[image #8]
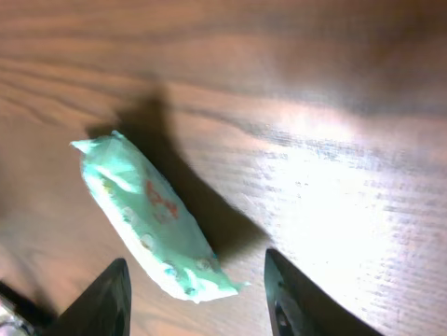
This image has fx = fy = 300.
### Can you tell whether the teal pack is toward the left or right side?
left

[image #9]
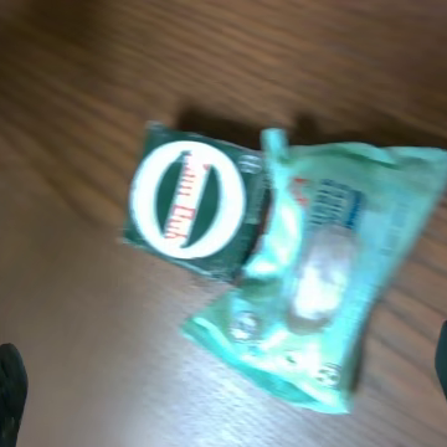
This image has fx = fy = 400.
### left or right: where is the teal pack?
right

